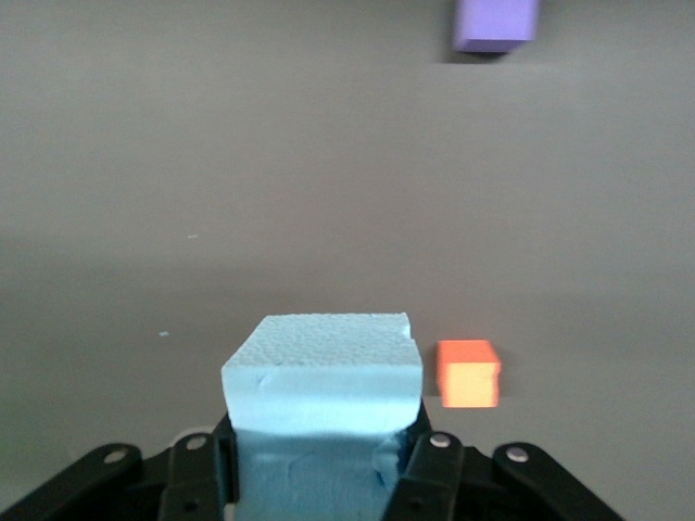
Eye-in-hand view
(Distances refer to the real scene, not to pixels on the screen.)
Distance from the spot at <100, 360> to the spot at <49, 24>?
432 millimetres
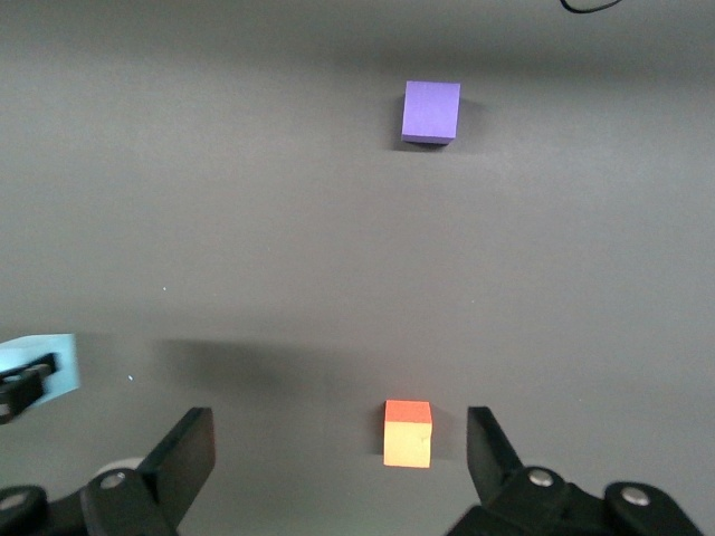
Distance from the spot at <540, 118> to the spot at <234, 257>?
438 millimetres
